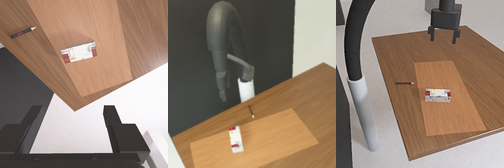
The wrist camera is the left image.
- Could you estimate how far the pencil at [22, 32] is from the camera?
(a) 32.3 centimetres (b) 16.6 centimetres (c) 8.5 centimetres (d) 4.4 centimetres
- a
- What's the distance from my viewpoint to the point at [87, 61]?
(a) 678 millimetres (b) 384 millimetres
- b
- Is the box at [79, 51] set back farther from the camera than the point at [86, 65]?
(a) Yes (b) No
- b
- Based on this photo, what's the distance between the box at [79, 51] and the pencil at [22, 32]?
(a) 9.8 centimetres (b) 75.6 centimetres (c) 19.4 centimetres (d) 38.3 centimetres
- c
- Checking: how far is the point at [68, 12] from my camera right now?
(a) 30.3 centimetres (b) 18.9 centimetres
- a
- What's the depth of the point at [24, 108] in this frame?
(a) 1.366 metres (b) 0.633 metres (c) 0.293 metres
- b
